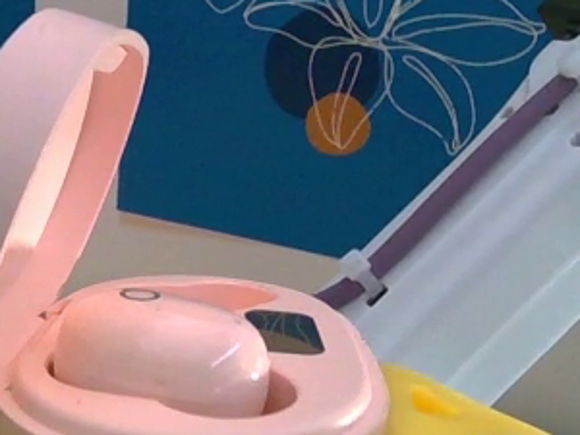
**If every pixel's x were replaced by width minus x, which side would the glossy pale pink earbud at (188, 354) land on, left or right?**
right

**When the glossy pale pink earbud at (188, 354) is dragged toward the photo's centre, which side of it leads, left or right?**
right

